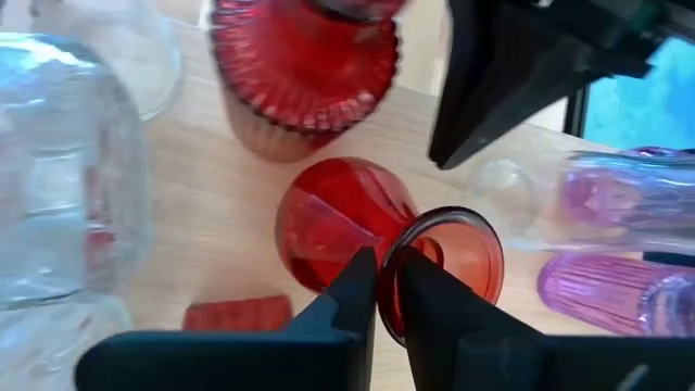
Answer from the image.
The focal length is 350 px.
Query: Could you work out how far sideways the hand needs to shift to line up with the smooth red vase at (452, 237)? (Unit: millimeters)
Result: Estimate: 21 millimeters right.
